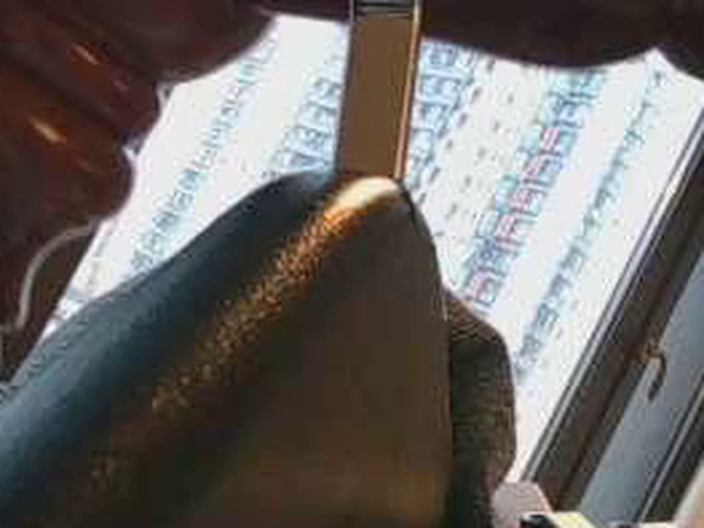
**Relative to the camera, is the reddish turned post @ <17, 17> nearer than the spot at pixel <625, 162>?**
Yes

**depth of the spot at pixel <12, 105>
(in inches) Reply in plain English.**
In camera coordinates, the spot at pixel <12, 105> has a depth of 8.4 inches.

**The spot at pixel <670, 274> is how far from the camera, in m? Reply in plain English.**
The range from the camera to the spot at pixel <670, 274> is 2.238 metres.

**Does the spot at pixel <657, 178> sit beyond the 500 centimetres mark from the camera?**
No

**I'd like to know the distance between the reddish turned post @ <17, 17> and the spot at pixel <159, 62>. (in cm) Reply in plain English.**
Measured in 3D, the distance from the reddish turned post @ <17, 17> to the spot at pixel <159, 62> is 3.1 centimetres.

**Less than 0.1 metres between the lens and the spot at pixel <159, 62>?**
No

